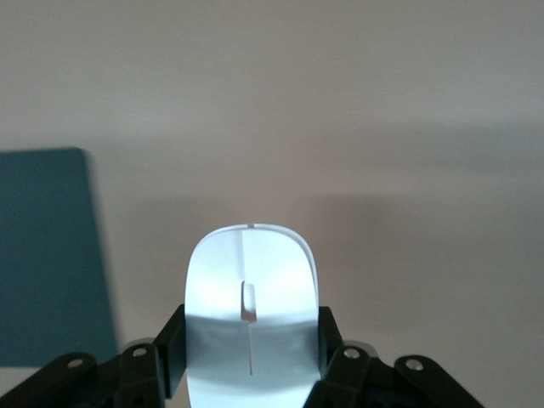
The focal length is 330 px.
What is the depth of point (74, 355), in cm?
10.7
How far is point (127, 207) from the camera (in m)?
0.277
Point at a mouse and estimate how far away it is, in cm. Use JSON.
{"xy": [252, 293], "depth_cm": 13.2}
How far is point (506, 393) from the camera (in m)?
0.285
